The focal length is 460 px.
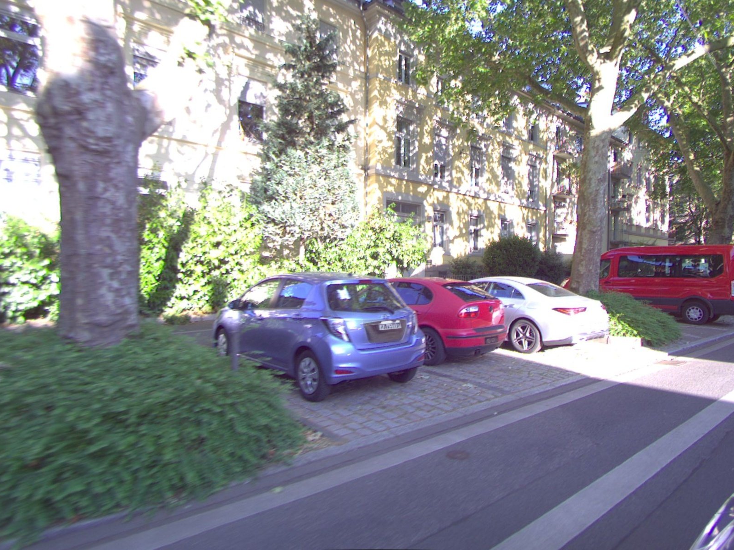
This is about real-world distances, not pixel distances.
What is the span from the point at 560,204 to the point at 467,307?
29.0 meters

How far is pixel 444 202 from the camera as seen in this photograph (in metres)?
23.9

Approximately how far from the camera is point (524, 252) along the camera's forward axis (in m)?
22.3

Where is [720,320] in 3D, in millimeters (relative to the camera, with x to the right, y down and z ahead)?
(11651, 1452, 14644)

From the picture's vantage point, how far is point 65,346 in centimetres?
430

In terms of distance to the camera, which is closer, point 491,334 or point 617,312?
point 491,334

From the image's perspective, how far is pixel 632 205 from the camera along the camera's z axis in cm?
4159

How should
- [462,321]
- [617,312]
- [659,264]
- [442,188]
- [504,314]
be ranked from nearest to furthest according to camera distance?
[462,321], [504,314], [617,312], [659,264], [442,188]

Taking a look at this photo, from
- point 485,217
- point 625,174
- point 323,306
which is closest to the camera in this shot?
point 323,306

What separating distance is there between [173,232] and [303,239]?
14.0 feet

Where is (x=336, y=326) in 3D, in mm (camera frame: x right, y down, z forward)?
(-342, 567, 5285)

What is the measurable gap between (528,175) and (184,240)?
2400 cm

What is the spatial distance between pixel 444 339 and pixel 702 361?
483 centimetres

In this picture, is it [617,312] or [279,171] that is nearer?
[617,312]

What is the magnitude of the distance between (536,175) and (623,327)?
22489 millimetres

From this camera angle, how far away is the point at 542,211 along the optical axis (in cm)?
3065

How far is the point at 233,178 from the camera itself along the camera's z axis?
16421 millimetres

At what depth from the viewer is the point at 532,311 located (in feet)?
28.3

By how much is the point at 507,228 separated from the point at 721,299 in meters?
15.4

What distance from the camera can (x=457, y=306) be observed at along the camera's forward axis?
7.25 metres

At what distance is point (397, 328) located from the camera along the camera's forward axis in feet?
18.9

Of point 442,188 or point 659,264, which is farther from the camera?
point 442,188

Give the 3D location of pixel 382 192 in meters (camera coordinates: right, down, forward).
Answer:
(0.68, -3.51, 20.19)
